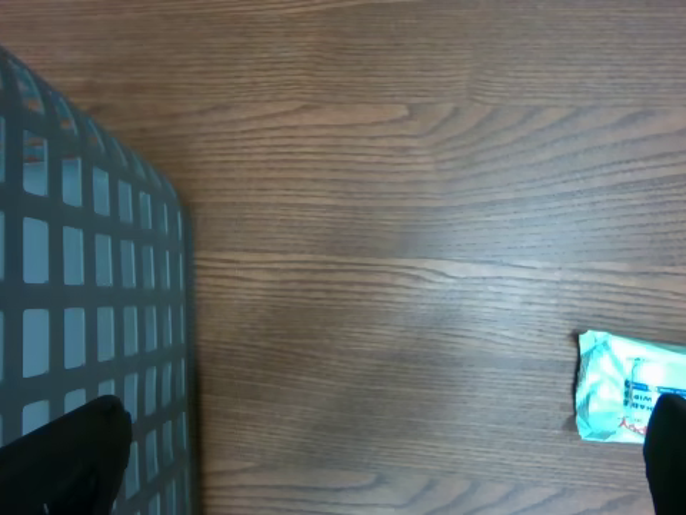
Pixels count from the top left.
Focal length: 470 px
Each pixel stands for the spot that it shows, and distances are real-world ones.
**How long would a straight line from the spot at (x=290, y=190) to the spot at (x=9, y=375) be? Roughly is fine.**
Best guess: 236 mm.

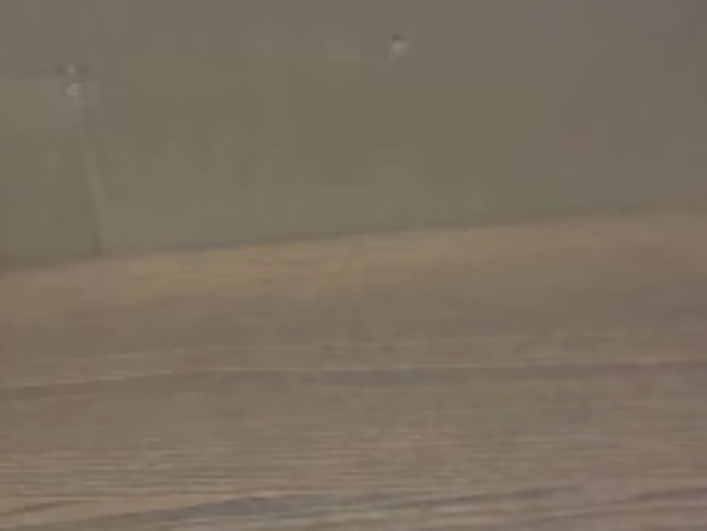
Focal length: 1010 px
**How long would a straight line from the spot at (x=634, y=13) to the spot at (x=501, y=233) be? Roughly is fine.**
Best guess: 138 mm.

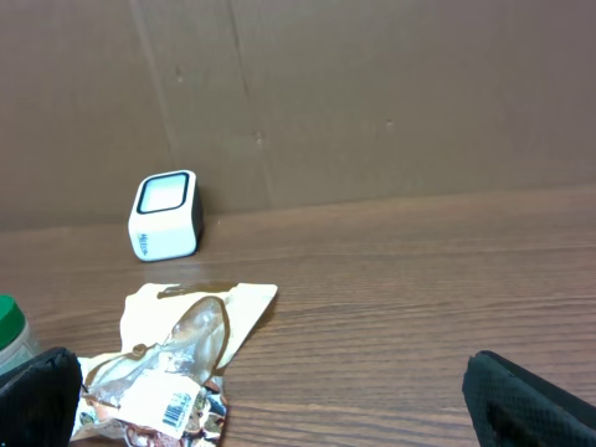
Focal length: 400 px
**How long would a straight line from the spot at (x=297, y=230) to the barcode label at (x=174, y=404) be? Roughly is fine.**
Best guess: 333 mm.

